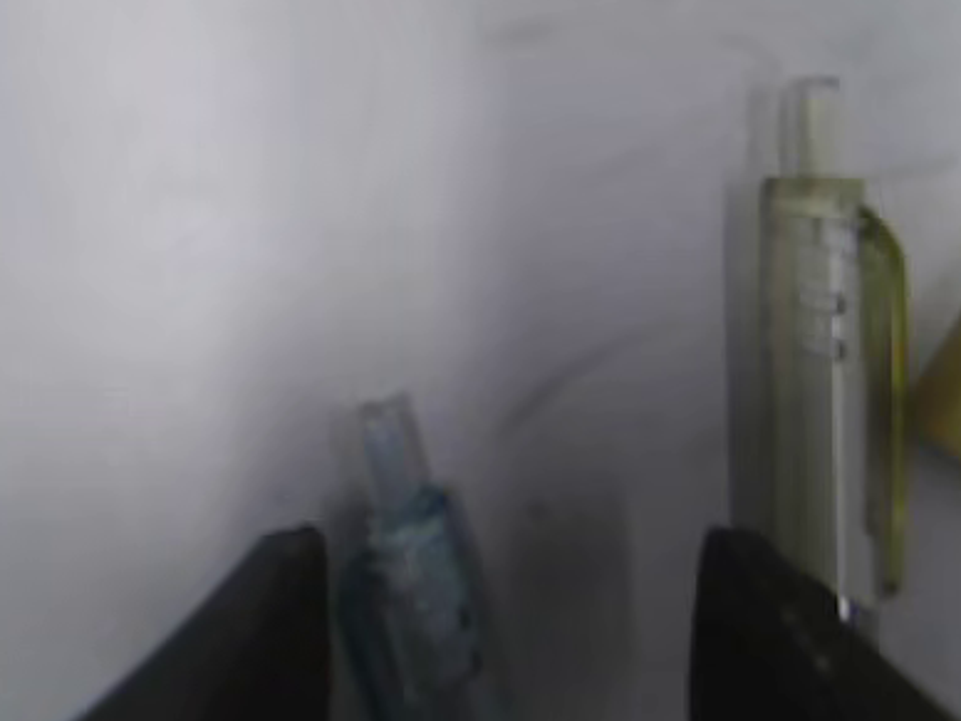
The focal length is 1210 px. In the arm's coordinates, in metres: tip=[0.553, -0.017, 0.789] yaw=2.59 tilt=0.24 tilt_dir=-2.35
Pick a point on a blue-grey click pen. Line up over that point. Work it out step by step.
Blue-grey click pen: pixel (437, 709)
Going straight down, the gripper lands at: (499, 584)
Gap right in the picture ≈ -0.007 m
Gap up in the picture ≈ -0.012 m
Picture right, in the arm's axes = (cos(yaw), sin(yaw)) = (cos(2.59), sin(2.59)) = (-0.852, 0.524)
Picture up, in the arm's axes = (-sin(yaw), cos(yaw)) = (-0.524, -0.852)
Move = gap right × picture right + gap up × picture up = -0.007 × (-0.852, 0.524) + (-0.012) × (-0.524, -0.852) = (0.012, 0.007) m
Target = tip + move = (0.553, -0.017) + (0.012, 0.007) = (0.565, -0.010) m
Distance to move = √(0.012² + 0.007²) = 0.014 m
Lined up before moving (within 0.02 m)? 0.014 < 0.02, so yes
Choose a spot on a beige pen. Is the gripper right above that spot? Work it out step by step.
Beige pen: pixel (818, 387)
Going straight down, the gripper lands at: (499, 584)
Gap right in the picture ≈ 0.034 m
Gap up in the picture ≈ 0.023 m
Picture right, in the arm's axes = (cos(yaw), sin(yaw)) = (cos(2.59), sin(2.59)) = (-0.852, 0.524)
Picture up, in the arm's axes = (-sin(yaw), cos(yaw)) = (-0.524, -0.852)
Move = gap right × picture right + gap up × picture up = 0.034 × (-0.852, 0.524) + 0.023 × (-0.524, -0.852) = (-0.041, -0.002) m
Target = tip + move = (0.553, -0.017) + (-0.041, -0.002) = (0.512, -0.019) m
Distance to move = √((-0.041)² + (-0.002)²) = 0.041 m
Lined up (within 0.02 m)? 0.041 ≥ 0.02, so no
